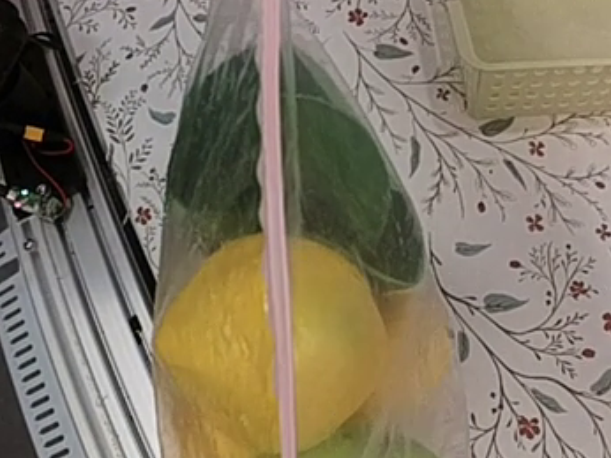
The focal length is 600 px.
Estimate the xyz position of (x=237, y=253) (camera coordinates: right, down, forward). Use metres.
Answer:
(-0.017, 0.006, 0.153)

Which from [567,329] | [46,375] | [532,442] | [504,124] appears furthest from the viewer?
[504,124]

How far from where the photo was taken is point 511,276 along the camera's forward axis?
410 millimetres

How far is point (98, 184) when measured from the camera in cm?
48.2

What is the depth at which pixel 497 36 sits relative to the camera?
48.1cm

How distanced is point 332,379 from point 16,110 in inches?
16.55

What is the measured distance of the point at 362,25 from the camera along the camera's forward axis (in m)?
0.506

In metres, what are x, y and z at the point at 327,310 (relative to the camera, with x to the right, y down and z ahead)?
(0.006, 0.021, 0.152)

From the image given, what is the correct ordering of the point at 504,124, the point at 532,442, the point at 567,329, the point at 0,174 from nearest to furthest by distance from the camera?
the point at 532,442 → the point at 567,329 → the point at 504,124 → the point at 0,174

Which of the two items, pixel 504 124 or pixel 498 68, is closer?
pixel 498 68

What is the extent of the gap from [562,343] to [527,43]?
0.829 feet

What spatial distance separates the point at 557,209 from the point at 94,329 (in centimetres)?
35.9

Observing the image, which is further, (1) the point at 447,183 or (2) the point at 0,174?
(2) the point at 0,174

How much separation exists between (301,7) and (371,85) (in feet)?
0.358

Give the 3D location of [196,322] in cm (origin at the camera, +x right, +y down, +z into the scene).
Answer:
(-2.8, 2.4, 15.1)

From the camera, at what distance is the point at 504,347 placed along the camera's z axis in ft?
1.289

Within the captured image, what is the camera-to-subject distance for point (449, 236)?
1.402 ft

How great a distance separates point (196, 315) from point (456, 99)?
371 millimetres

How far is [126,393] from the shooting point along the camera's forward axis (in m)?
0.413

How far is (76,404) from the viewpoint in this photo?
41.3 cm

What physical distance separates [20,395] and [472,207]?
14.69 inches

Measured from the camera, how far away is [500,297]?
406 millimetres

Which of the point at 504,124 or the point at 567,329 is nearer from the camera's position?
the point at 567,329
